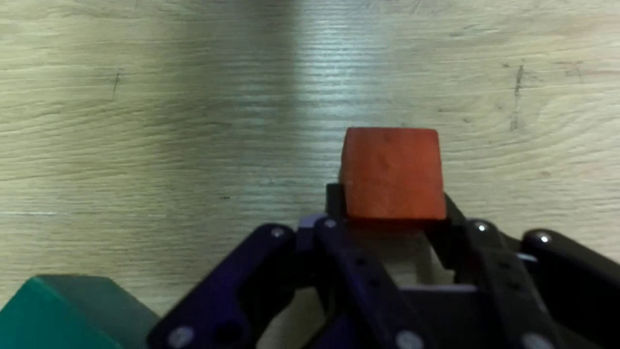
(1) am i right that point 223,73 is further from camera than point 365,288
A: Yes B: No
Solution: A
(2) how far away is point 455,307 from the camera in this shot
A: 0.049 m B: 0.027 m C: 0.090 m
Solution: C
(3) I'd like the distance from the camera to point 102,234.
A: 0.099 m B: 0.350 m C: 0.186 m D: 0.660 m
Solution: C
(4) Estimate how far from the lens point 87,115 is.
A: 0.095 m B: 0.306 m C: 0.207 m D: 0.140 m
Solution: C
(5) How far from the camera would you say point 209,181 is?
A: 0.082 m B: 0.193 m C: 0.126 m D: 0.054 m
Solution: B
